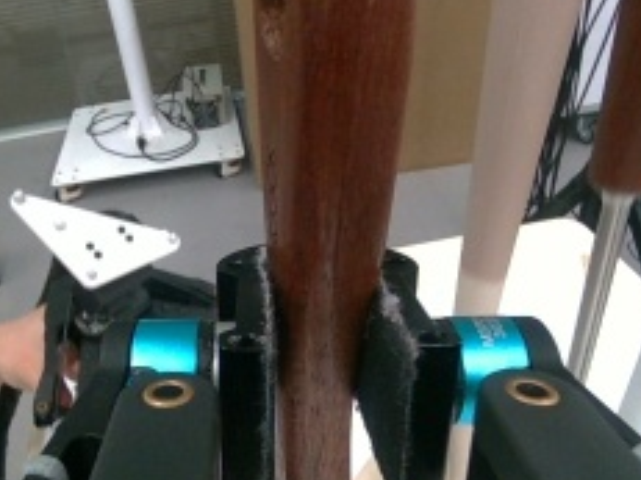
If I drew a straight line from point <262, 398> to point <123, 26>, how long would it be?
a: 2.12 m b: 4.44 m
a: 2.12 m
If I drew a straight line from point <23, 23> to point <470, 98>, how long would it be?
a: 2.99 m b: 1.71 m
b: 1.71 m
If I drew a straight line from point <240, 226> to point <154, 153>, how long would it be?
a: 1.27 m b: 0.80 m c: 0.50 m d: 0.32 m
c: 0.50 m
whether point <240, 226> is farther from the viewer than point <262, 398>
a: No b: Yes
b: Yes
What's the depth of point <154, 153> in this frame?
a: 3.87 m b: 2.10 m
b: 2.10 m
